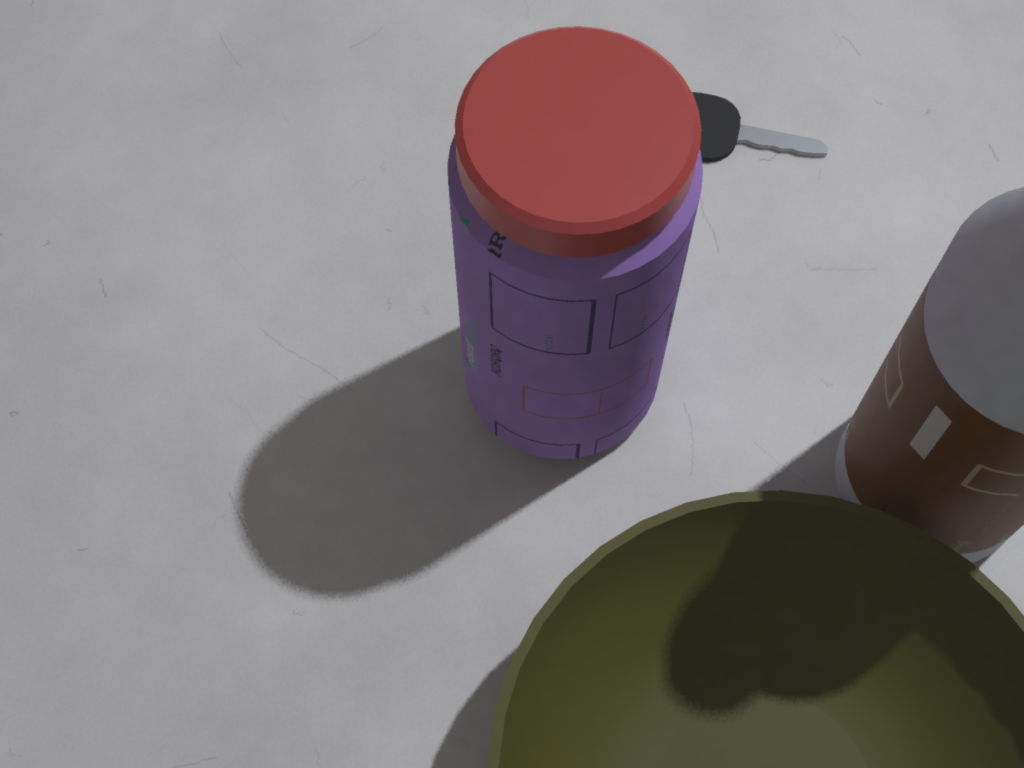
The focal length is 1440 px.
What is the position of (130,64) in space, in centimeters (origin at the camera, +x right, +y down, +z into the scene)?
(-13.9, -11.6, 52.2)

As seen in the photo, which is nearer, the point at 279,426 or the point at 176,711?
the point at 176,711

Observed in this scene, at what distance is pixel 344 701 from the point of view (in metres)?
0.430

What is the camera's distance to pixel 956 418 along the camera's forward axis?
358 millimetres

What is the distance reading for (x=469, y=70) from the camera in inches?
20.49

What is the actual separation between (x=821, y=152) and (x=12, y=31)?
29.7 centimetres

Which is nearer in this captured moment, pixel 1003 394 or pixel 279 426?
pixel 1003 394

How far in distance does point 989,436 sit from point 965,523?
5.9 centimetres

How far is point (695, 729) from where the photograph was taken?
0.422 metres

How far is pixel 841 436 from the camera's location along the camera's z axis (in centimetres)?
46.3

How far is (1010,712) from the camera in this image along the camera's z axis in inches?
15.70

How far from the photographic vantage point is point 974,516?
1.311 ft

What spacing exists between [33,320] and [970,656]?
31.5cm

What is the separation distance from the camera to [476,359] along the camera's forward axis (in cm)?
41.8

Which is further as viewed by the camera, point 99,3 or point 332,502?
point 99,3

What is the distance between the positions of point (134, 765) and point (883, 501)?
9.19 inches

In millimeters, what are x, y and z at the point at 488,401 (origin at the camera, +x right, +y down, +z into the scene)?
(-7, 5, 437)

